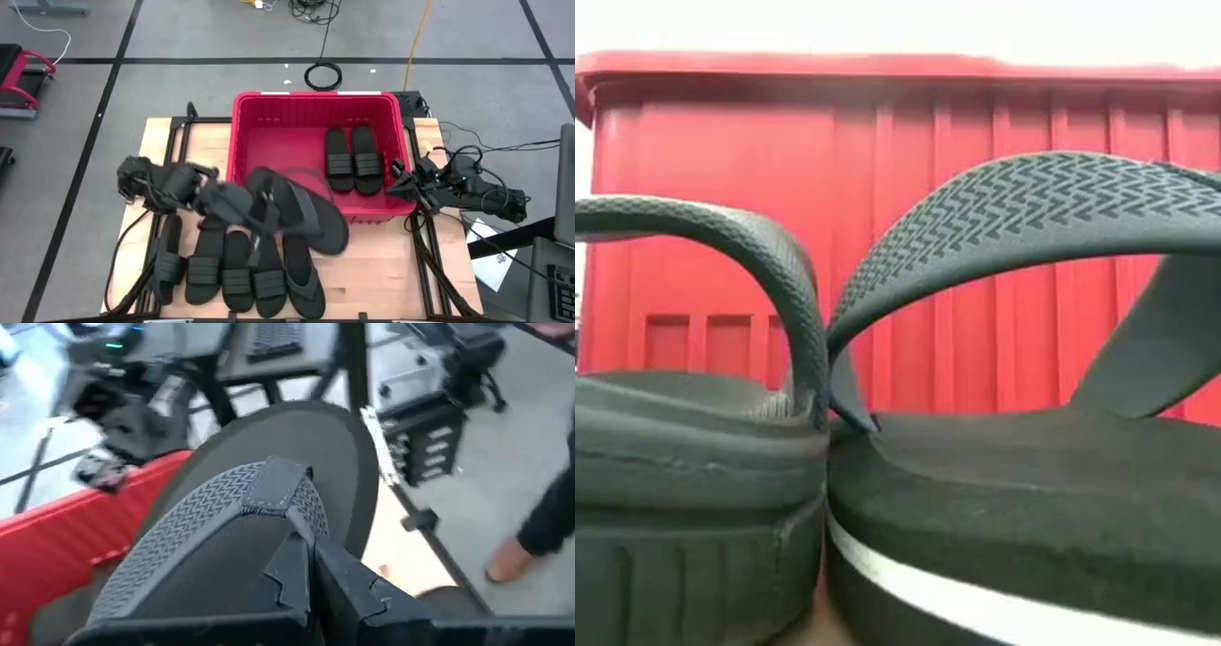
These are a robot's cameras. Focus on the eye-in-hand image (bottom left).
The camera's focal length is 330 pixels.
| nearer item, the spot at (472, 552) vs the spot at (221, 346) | the spot at (221, 346) |
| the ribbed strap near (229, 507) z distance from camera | 12.0 centimetres |
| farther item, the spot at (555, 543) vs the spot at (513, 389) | the spot at (513, 389) |
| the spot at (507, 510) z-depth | 136.9 centimetres |
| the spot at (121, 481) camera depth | 43.0 centimetres |
